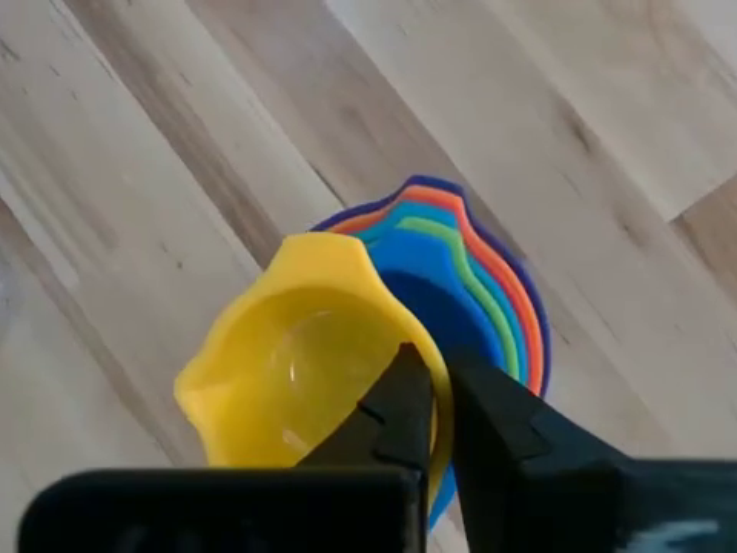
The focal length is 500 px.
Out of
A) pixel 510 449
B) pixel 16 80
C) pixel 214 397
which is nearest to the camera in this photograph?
pixel 510 449

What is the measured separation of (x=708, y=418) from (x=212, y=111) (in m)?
0.224

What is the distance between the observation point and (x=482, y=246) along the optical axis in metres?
0.126

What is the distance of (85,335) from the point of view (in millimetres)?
243

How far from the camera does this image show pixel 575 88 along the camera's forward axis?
0.171 meters

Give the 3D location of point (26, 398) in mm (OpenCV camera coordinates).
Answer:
(-173, 62, 257)

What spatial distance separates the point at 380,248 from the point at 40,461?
0.784 ft

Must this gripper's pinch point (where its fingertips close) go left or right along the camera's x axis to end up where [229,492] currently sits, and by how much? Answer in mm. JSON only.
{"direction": "left", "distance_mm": 25}

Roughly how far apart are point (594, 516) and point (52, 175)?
10.56 inches

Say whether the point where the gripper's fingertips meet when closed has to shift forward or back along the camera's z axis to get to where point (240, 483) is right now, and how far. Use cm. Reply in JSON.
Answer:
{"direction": "back", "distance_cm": 7.4}

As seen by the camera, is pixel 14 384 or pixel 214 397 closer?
pixel 214 397

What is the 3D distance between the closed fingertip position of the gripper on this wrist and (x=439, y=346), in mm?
13

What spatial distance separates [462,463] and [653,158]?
0.453 ft

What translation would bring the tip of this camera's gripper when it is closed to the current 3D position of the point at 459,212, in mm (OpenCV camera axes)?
(9, -35, 18)

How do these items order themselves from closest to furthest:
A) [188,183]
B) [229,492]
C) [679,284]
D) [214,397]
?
[229,492]
[214,397]
[679,284]
[188,183]

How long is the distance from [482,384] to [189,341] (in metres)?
0.176

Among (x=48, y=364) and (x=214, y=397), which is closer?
(x=214, y=397)

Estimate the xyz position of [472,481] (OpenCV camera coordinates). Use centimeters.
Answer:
(1.6, 3.1, 7.5)

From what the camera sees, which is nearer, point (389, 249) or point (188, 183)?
point (389, 249)

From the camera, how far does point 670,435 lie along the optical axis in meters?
0.172

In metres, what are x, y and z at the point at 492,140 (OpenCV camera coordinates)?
(0.045, -0.050, 0.181)

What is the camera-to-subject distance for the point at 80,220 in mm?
237

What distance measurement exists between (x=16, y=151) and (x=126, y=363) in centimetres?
11.5

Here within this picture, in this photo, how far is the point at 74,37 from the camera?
0.228 metres

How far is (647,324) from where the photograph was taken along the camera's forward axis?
0.171m

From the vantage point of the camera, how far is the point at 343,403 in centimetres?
11.8

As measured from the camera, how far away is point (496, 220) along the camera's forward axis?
0.600 ft
